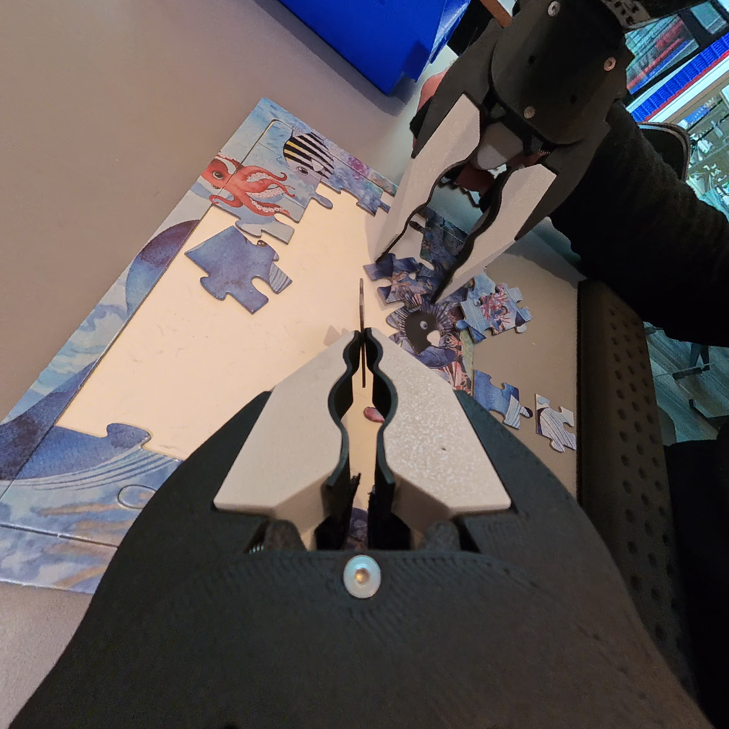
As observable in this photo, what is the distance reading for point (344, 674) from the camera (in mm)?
40

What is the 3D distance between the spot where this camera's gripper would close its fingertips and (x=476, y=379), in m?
0.12

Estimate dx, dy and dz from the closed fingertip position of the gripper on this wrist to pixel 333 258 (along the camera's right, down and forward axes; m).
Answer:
(-0.021, -0.057, 0.057)

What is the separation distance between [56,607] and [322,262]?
0.20m

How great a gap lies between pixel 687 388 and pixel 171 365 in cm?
326.7

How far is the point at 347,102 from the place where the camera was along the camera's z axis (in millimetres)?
275

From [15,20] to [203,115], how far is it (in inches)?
3.62

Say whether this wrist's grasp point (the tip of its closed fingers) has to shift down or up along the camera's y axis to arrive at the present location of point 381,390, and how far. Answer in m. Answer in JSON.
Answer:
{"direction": "down", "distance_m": 0.024}

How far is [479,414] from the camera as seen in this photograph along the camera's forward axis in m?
0.09

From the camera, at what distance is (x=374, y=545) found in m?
0.16

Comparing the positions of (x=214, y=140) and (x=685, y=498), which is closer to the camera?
(x=214, y=140)

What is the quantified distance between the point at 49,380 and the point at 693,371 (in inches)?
131.63

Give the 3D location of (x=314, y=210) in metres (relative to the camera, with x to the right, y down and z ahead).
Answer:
(-0.035, -0.108, 0.215)

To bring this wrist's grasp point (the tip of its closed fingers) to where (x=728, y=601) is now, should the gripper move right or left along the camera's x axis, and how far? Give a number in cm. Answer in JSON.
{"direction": "right", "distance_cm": 24.5}

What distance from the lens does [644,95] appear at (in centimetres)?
294.3

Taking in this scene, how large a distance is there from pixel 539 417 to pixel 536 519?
0.22 metres

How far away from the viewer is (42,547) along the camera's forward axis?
10.6 centimetres

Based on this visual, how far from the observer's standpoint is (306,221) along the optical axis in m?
0.21

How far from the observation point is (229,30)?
0.24m

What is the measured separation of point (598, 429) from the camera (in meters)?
0.26

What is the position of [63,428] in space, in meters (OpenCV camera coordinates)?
(-0.117, 0.025, 0.119)

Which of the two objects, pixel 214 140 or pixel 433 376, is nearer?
pixel 433 376

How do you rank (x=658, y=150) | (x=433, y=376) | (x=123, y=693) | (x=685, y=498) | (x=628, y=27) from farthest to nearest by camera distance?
1. (x=658, y=150)
2. (x=685, y=498)
3. (x=628, y=27)
4. (x=433, y=376)
5. (x=123, y=693)

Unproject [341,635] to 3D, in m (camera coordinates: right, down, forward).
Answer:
(-0.003, 0.038, 0.043)

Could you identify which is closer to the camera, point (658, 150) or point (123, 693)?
point (123, 693)

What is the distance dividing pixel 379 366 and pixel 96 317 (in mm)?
128

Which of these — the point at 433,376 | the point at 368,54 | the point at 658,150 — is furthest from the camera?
the point at 658,150
